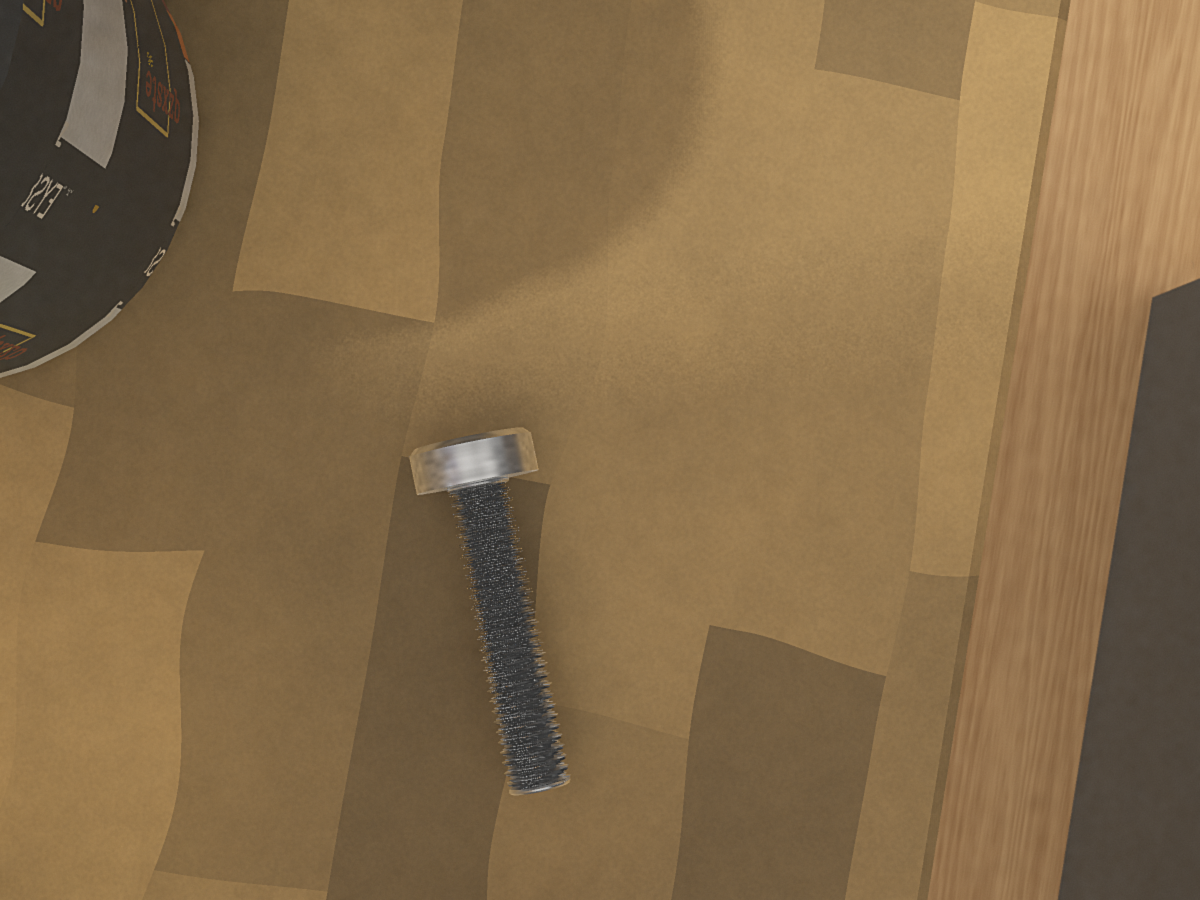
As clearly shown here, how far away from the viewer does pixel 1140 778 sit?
1.110 metres

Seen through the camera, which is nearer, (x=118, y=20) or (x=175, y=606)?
(x=118, y=20)

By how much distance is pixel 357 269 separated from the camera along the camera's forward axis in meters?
0.304

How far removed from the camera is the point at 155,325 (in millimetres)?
304

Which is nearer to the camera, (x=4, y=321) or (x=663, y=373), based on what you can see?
(x=4, y=321)

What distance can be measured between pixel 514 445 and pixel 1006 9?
106mm

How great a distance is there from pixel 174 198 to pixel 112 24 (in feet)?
0.154

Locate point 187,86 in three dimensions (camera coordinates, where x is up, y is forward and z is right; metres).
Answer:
(0.056, 0.293, -0.063)

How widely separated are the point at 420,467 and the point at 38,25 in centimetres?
9.6

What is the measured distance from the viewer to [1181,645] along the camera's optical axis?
42.34 inches

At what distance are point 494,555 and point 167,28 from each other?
0.305 ft

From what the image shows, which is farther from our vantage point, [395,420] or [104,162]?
[395,420]

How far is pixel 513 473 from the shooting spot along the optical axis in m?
0.287

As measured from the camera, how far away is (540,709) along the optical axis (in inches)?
11.42

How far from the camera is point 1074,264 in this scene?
49.55 inches

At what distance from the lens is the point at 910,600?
0.302 meters

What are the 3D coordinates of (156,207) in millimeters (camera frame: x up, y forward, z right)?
(36, 283, -65)

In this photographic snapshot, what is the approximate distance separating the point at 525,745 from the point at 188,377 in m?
0.079

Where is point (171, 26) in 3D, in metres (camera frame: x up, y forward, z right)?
(0.064, 0.292, -0.065)

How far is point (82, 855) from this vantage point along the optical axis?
30.1 cm

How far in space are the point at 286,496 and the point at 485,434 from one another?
3.8cm
